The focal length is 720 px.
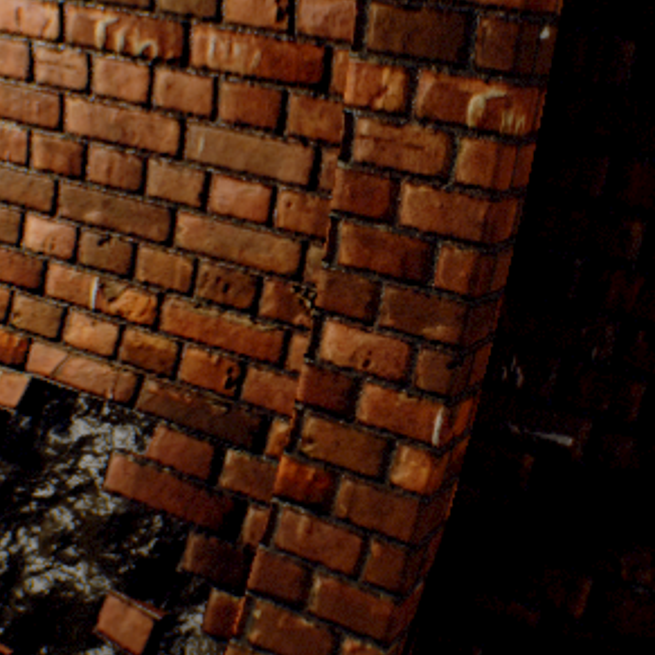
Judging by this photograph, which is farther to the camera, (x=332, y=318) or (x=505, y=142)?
(x=332, y=318)

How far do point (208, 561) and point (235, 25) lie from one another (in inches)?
41.7

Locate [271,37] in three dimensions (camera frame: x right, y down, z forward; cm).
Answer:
(-10, -55, 141)

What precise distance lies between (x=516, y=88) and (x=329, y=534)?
777 mm

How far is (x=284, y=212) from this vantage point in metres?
1.48

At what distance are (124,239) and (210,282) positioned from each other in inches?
9.2

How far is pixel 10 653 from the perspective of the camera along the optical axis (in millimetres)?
1649

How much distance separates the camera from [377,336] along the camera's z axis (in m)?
1.19

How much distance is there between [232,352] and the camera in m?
1.57

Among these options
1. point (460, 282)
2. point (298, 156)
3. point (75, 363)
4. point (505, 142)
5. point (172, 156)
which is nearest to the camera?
point (505, 142)

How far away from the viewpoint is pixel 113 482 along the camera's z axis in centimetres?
162

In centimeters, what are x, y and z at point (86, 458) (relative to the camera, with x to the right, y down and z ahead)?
(-52, 29, 170)

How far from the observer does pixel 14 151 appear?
1769 millimetres

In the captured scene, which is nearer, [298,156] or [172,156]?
[298,156]

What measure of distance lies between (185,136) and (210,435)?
626 millimetres

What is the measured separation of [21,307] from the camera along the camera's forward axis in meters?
1.80

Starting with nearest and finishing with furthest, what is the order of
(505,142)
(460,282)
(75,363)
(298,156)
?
(505,142) → (460,282) → (298,156) → (75,363)

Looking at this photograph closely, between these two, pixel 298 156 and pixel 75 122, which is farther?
pixel 75 122

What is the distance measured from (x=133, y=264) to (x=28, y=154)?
14.4 inches

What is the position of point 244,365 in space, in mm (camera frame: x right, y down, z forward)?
(-162, 80, 1560)

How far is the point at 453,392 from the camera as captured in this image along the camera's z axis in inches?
44.9

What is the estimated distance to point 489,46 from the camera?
101cm

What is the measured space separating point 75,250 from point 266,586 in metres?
0.89
